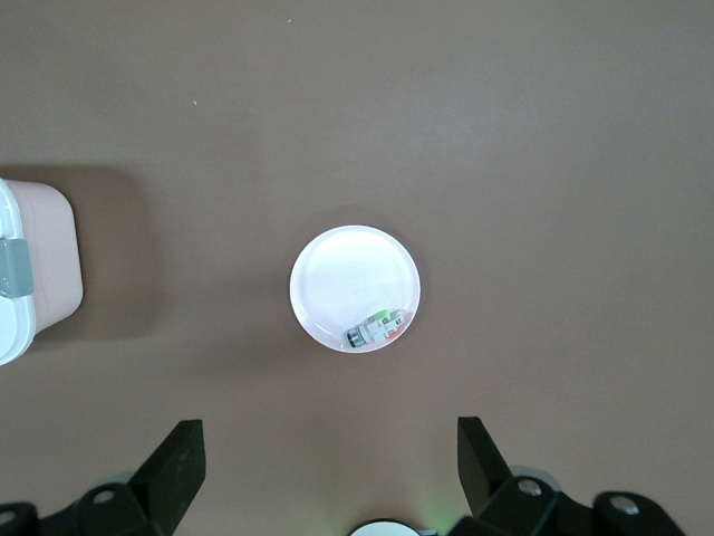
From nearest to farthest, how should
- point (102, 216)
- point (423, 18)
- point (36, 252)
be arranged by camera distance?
point (36, 252)
point (423, 18)
point (102, 216)

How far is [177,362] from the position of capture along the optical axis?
654 millimetres

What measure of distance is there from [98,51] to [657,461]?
3.317 feet

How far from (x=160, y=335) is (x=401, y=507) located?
0.46 metres

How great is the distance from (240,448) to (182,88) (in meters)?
0.54

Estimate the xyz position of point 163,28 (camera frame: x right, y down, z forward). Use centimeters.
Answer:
(-26.2, -32.3, 57.2)

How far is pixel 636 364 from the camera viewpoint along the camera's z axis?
0.64 meters

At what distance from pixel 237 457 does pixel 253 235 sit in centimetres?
35.4

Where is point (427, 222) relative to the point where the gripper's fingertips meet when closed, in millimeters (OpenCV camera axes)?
(107, -126, 444)

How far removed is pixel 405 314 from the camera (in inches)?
24.36

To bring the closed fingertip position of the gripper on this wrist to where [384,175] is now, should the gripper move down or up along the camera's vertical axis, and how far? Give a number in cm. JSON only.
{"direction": "up", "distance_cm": 19.0}

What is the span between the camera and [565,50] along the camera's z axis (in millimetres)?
564

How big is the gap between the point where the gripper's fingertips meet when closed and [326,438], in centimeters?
54.6

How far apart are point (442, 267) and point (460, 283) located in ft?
0.11

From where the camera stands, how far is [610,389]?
64.3 cm

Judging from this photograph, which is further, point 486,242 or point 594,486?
point 594,486

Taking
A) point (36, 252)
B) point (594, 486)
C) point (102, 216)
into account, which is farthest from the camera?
point (594, 486)

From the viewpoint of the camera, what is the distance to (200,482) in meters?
0.14

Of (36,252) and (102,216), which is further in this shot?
(102,216)

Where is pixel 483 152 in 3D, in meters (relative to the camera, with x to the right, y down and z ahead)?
(0.170, -0.160, 0.589)

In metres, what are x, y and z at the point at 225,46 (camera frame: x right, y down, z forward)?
(-0.179, -0.299, 0.574)

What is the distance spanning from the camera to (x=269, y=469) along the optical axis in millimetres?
681

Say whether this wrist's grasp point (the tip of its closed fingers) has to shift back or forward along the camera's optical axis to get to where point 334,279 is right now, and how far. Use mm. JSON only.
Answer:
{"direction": "forward", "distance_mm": 459}

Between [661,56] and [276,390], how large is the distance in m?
0.70

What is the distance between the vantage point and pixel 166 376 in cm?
65.9

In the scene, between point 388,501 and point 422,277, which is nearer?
point 422,277

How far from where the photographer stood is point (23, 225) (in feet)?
1.63
